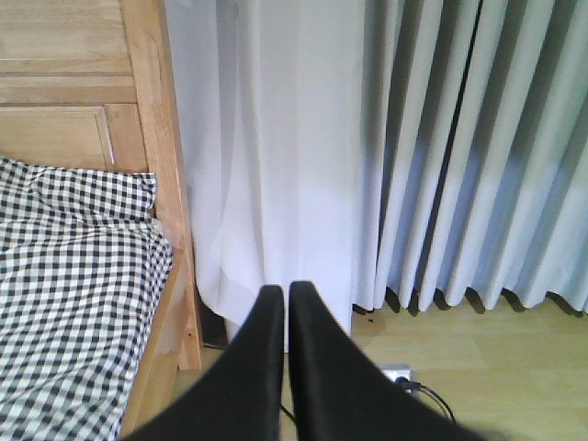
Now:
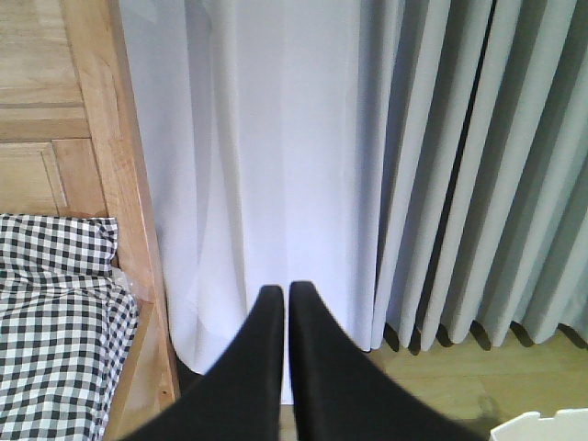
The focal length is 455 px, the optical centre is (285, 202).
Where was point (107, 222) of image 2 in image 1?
[148, 177]
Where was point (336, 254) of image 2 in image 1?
[342, 213]
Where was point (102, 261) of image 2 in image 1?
[143, 209]
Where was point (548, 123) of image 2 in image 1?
[535, 102]
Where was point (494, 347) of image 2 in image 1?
[487, 310]
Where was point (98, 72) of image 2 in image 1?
[146, 46]
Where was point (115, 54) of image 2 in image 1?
[160, 31]
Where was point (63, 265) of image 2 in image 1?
[111, 210]
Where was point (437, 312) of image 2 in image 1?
[434, 277]
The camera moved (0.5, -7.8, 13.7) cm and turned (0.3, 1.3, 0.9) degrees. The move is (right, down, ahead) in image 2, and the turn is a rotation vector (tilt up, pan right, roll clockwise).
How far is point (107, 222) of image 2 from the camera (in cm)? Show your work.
Same point in image 1: (148, 177)
Lens distortion: small
Corrected for the turn = (148, 177) rotated by (-0.3, -1.3, -0.9) degrees = (136, 181)
Parallax in y = 181 - 222 = -41 px
Pixels from centre = 181 - 202 = -21 px
Depth = (focal length * move down - pixels from centre * move ahead) / parallax = (455 * (-7.8) - (-21) * 13.7) / (-41) = (-3549 - (-287.7)) / (-41) = -3261.3 / (-41) = 79.5 cm
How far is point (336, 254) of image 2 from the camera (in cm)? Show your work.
Same point in image 1: (342, 213)
Lens distortion: small
Corrected for the turn = (342, 213) rotated by (-0.3, -1.3, -0.9) degrees = (332, 215)
Parallax in y = 215 - 254 = -39 px
Pixels from centre = 215 - 202 = 13 px
Depth = (focal length * move down - pixels from centre * move ahead) / parallax = (455 * (-7.8) - 13 * 13.7) / (-39) = (-3549 - 178.1) / (-39) = -3727.1 / (-39) = 95.6 cm
